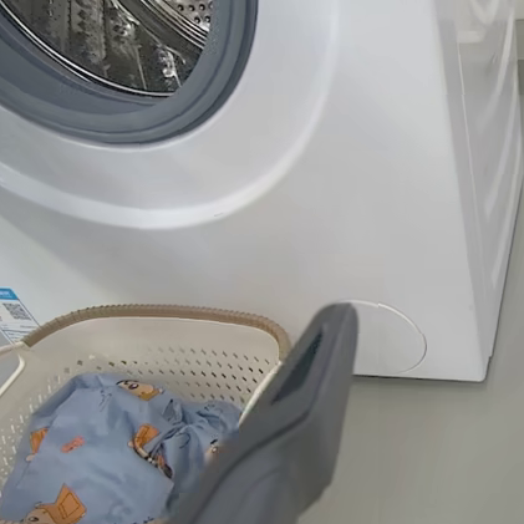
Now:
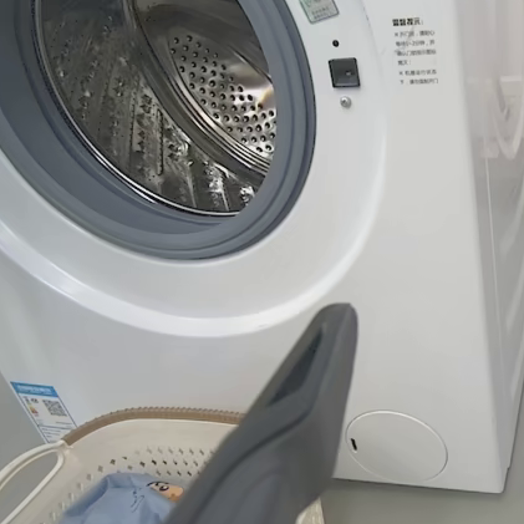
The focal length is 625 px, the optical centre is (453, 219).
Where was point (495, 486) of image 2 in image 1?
[477, 374]
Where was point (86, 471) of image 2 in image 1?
[52, 372]
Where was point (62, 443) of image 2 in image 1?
[22, 344]
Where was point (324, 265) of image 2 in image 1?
[279, 145]
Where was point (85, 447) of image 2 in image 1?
[47, 348]
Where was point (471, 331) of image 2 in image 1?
[445, 210]
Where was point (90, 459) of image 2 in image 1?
[54, 361]
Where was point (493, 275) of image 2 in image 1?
[469, 150]
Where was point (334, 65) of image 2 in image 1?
out of view
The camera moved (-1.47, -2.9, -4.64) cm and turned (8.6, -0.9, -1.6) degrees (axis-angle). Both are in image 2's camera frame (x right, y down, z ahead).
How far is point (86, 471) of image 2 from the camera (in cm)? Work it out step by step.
In image 1: (52, 372)
Lens distortion: small
Corrected for the turn = (52, 372) rotated by (-8.6, 0.9, 1.6) degrees = (41, 462)
Disparity in x = 41 - 86 = -45 px
Pixels from centre = 41 - 453 = -412 px
Depth = (focal length · move right - pixels from centre · move ahead) / disparity = (625 · (-1.47) - (-412) · (-4.64)) / (-45) = (-918.75 - 1911.68) / (-45) = -2830.43 / (-45) = 62.9 cm
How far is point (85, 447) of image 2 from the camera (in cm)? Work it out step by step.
In image 1: (47, 348)
Lens distortion: small
Corrected for the turn = (47, 348) rotated by (-8.6, 0.9, 1.6) degrees = (39, 436)
Disparity in x = 39 - 85 = -46 px
Pixels from centre = 39 - 453 = -414 px
Depth = (focal length · move right - pixels from centre · move ahead) / disparity = (625 · (-1.47) - (-414) · (-4.64)) / (-46) = (-918.75 - 1920.96) / (-46) = -2839.71 / (-46) = 61.7 cm
